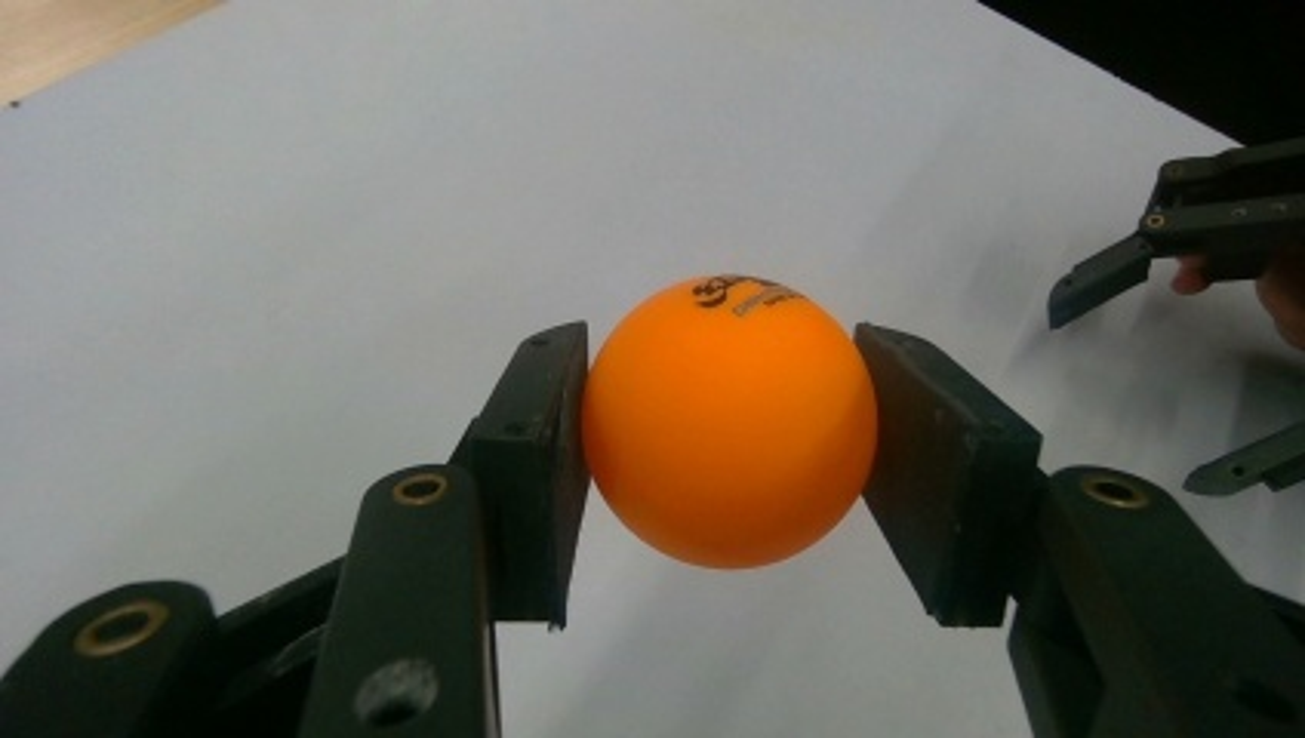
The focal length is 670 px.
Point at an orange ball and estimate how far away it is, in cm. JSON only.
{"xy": [727, 416], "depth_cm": 8.2}
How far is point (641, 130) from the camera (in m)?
0.29
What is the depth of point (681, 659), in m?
0.20
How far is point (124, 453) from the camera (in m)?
0.19
